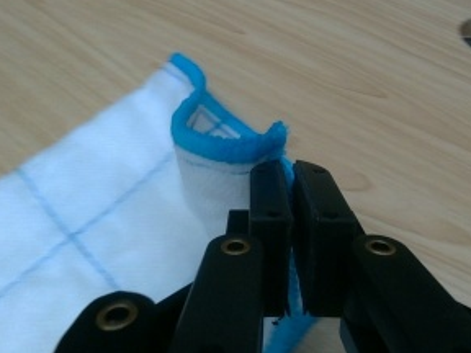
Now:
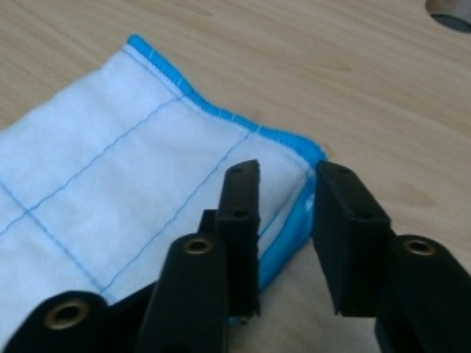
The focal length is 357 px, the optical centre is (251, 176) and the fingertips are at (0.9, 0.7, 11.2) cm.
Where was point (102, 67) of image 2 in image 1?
[142, 86]
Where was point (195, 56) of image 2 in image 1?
[230, 76]
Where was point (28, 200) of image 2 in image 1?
[73, 223]
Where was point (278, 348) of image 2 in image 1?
out of view
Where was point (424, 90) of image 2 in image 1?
[461, 120]
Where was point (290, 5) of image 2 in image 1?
[323, 26]
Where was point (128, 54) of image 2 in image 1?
[170, 74]
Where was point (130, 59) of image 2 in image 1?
[171, 79]
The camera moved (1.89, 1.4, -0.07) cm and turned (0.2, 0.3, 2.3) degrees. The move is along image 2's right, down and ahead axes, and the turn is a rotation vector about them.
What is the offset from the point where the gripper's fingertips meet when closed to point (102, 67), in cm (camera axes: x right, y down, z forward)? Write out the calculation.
In image 1: (142, 86)
Lens distortion: small
Without the rotation = (142, 86) rotated by (-0.2, -0.3, -2.3) degrees = (137, 92)
Disparity in x = 137 - 102 = 35 px
Pixels from centre = 137 - 251 = -114 px
Depth = (focal length × move right - pixels from centre × move ahead) / disparity = (357 × 1.89 - (-114) × (-0.07)) / 35 = (674.73 - 7.98) / 35 = 666.75 / 35 = 19.1 cm
Right of the camera = (x - centre x) × depth / focal length = (102 - 251) × 19.1 / 357 = -8.0 cm
Down from the camera = (y - centre y) × depth / focal length = (67 - 176) × 19.1 / 357 = -5.8 cm
Offset = (right, down, depth) - fingertips = (-8.0, -5.8, 19.1) - (0.9, 0.7, 11.2) = (-8.9, -6.5, 7.9) cm
If I closed now, would that point be between the fingertips? no
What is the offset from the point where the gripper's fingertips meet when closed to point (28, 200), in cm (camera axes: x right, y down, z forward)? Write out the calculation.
In image 1: (73, 223)
Lens distortion: small
Without the rotation = (73, 223) rotated by (-0.2, -0.3, -2.3) degrees = (73, 232)
Disparity in x = 73 - 28 = 45 px
Pixels from centre = 73 - 251 = -178 px
Depth = (focal length × move right - pixels from centre × move ahead) / disparity = (357 × 1.89 - (-178) × (-0.07)) / 45 = (674.73 - 12.46) / 45 = 662.27 / 45 = 14.7 cm
Right of the camera = (x - centre x) × depth / focal length = (28 - 251) × 14.7 / 357 = -9.2 cm
Down from the camera = (y - centre y) × depth / focal length = (200 - 176) × 14.7 / 357 = 1.0 cm
Offset = (right, down, depth) - fingertips = (-9.2, 1.0, 14.7) - (0.9, 0.7, 11.2) = (-10.1, 0.3, 3.5) cm
If I closed now, would that point be between the fingertips? no
